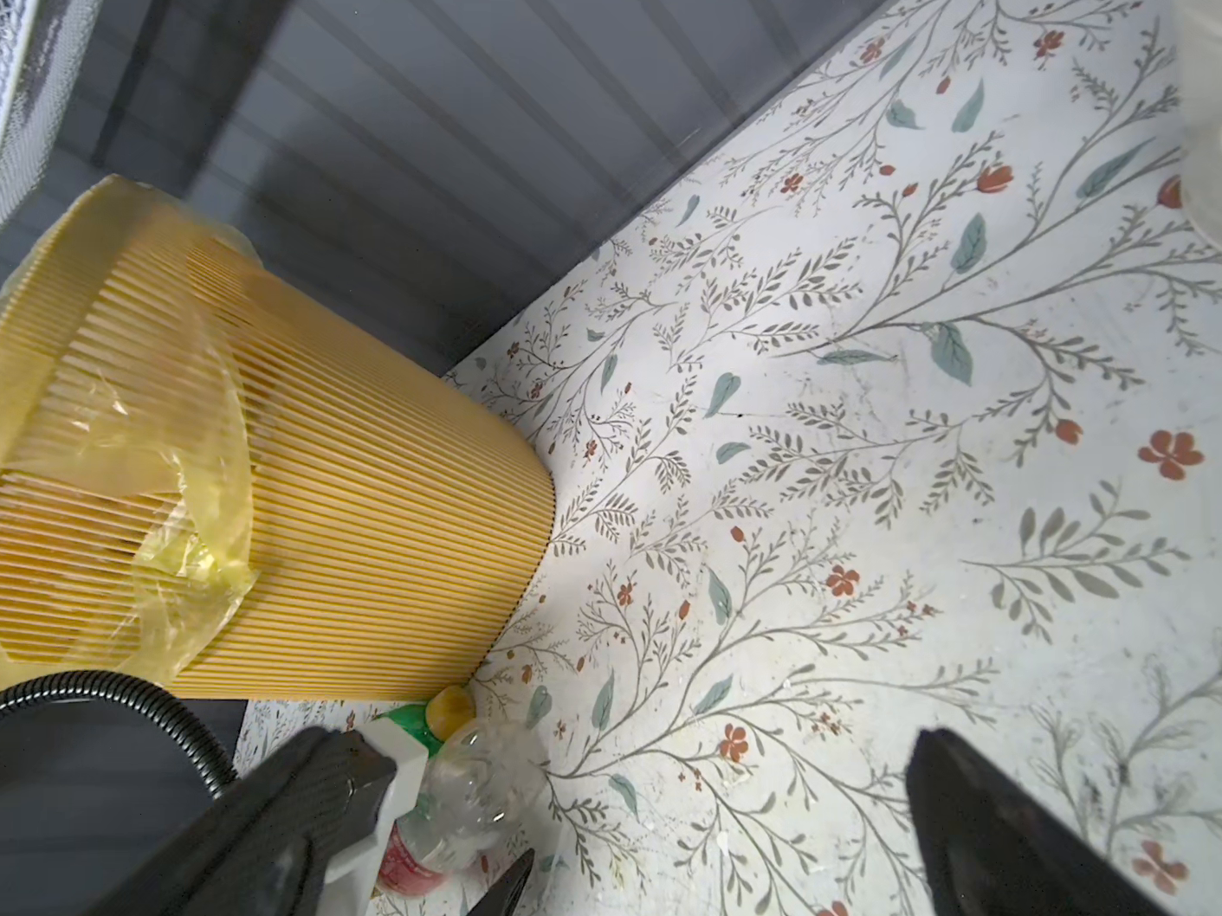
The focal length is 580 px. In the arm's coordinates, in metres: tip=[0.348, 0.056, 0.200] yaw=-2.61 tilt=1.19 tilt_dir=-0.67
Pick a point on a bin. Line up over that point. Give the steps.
Bin: at (186, 492)
Where the gripper would land: (964, 801)
Error right in the picture ≈ -0.228 m
Error up in the picture ≈ 0.112 m
Picture right, in the arm's axes = (cos(yaw), sin(yaw)) = (cos(-2.61), sin(-2.61)) = (-0.862, -0.507)
Picture up, in the arm's axes = (-sin(yaw), cos(yaw)) = (0.507, -0.862)
Move = error right · picture right + error up · picture up = -0.228 · (-0.862, -0.507) + 0.112 · (0.507, -0.862) = (0.253, 0.019) m
New position = tip + move = (0.348, 0.056) + (0.253, 0.019) = (0.601, 0.075) m
Distance to move = √(0.253² + 0.019²) = 0.254 m
Lined up before the move (within 0.02 m)? 0.254 ≥ 0.02, so no
